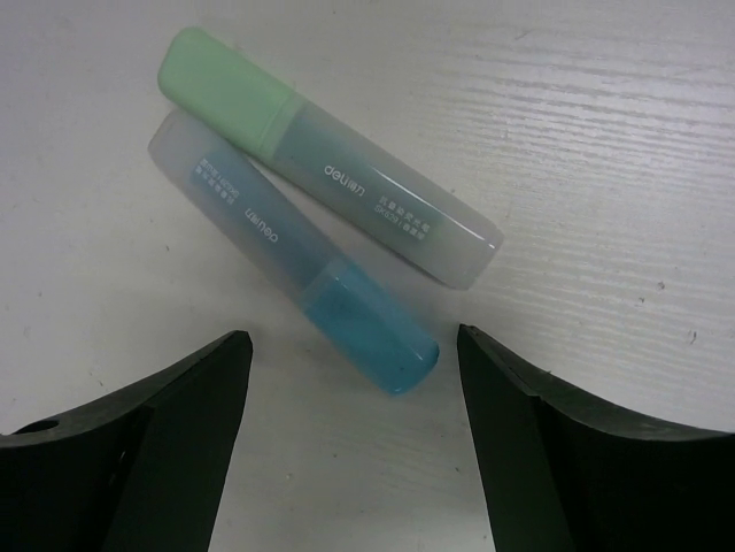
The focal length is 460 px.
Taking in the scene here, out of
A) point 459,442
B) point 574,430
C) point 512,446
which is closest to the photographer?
point 574,430

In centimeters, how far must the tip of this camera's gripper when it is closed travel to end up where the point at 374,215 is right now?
4.1

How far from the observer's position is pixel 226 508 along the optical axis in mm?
183

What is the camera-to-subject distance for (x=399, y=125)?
0.144 m

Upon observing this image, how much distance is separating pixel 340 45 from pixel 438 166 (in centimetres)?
4.9

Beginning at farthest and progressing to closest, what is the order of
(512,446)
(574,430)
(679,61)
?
(679,61) > (512,446) > (574,430)

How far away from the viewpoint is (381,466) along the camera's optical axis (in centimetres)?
16.6

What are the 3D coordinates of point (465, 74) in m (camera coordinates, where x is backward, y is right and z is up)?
(-0.137, 0.029, 0.062)

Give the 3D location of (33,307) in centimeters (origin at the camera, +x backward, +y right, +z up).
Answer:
(-18.4, -13.8, -1.2)

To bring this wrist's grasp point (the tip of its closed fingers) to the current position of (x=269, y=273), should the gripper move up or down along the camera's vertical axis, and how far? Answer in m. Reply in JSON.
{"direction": "up", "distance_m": 0.021}

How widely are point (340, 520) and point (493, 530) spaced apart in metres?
0.083

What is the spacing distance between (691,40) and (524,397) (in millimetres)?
114

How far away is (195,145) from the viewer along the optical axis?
0.142 metres

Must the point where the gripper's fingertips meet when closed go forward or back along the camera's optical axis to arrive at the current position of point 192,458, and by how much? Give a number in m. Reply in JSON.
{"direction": "back", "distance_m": 0.050}

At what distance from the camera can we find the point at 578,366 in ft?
0.480

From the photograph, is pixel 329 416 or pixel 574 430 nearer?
pixel 574 430

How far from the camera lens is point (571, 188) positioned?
0.137 meters

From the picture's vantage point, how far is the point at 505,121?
5.42 inches

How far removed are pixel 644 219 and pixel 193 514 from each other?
145mm

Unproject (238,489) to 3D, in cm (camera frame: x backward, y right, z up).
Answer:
(-18.0, -5.3, -8.4)

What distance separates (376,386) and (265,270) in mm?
56

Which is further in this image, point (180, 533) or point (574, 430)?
point (180, 533)

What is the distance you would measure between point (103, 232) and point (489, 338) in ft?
0.479

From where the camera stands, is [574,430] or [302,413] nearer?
[574,430]

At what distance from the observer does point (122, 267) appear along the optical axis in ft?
0.566

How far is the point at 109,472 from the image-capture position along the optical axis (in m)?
0.068

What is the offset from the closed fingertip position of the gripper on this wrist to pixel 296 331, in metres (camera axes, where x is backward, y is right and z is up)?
(-0.014, -0.021, 0.000)
